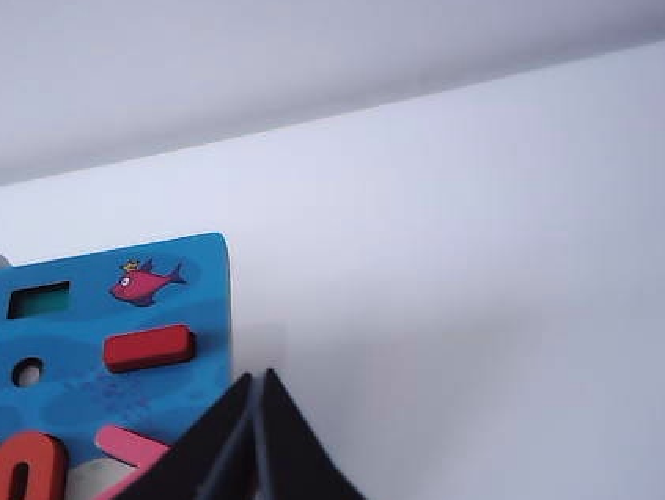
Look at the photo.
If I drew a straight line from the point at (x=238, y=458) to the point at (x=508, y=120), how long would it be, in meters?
They're about 0.409 m apart.
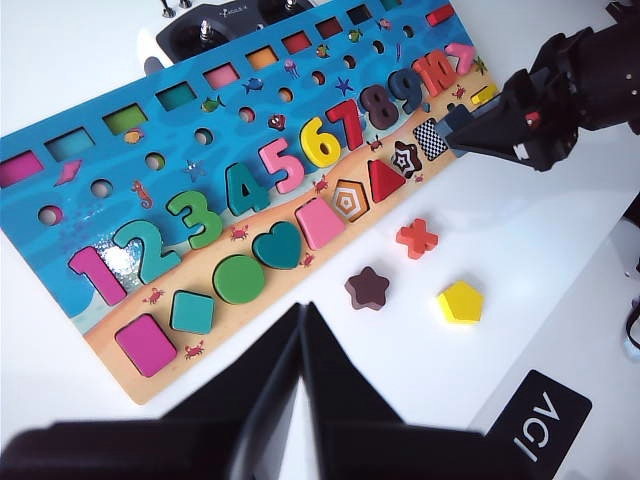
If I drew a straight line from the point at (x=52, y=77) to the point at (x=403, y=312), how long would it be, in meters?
They're about 0.313 m apart.
